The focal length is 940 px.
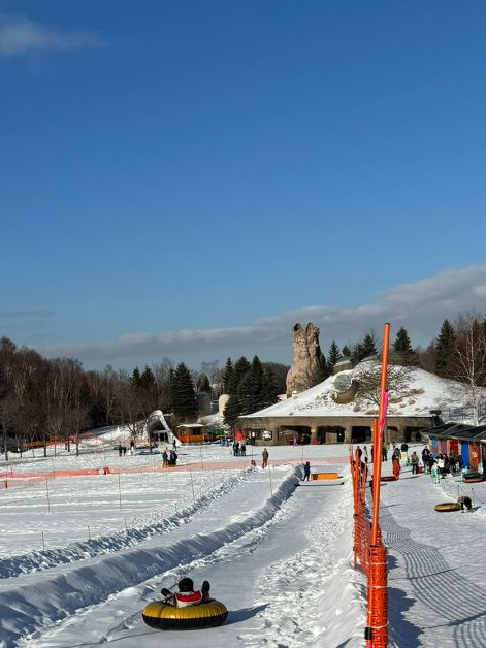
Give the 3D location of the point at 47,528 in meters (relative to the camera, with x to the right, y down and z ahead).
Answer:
(-6.12, 6.50, 28.66)

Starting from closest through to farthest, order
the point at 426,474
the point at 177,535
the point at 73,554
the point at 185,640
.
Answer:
the point at 185,640 → the point at 73,554 → the point at 177,535 → the point at 426,474

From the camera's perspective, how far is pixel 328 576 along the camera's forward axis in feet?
56.0

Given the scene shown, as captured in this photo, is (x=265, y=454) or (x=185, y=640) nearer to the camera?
(x=185, y=640)

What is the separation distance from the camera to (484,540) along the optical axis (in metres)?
23.5

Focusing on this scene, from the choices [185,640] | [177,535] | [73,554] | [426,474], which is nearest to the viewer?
[185,640]

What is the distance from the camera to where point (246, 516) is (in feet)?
102

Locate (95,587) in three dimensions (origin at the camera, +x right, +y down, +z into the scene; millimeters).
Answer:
(-2654, 4793, 16393)

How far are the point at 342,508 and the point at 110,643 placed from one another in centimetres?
2393

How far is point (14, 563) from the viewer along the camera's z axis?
62.3 ft

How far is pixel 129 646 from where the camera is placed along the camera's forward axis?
11.3 m

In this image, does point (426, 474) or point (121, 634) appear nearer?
point (121, 634)

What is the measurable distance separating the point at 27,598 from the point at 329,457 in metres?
60.2

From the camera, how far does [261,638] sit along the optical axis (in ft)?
37.5

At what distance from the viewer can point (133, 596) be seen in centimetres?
1537

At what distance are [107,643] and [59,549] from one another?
34.2 ft

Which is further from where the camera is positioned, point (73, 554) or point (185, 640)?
point (73, 554)

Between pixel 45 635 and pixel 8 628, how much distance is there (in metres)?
0.53

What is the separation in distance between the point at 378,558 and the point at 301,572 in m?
9.95

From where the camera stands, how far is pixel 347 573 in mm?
15224

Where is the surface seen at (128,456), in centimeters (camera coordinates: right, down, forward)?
(-964, 1139, 7792)

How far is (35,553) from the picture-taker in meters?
20.7

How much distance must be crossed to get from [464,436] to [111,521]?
26.0 metres
